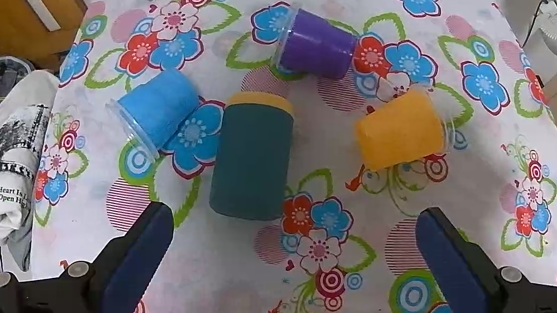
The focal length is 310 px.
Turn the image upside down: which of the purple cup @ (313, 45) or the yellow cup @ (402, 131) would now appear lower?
The purple cup.
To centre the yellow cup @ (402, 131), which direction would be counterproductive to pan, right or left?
Left.
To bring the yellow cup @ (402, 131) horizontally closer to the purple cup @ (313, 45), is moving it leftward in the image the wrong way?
No.
